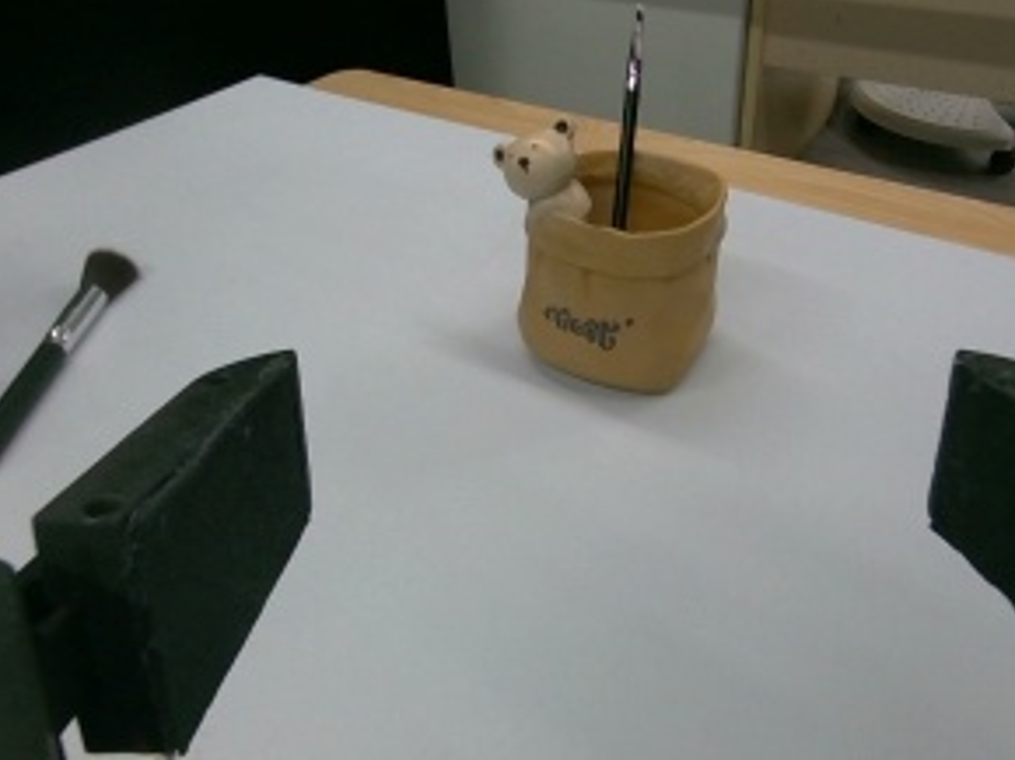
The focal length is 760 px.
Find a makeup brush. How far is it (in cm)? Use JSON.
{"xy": [113, 274], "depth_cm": 39.3}
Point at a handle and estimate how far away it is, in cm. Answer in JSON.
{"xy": [5, 418], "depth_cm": 31.3}
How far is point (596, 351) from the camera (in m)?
0.30
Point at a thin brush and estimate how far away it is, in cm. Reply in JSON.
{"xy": [621, 190], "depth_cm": 31.3}
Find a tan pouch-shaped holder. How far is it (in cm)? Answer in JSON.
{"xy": [617, 309], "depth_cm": 28.7}
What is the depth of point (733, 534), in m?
0.26
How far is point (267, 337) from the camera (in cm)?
36.0
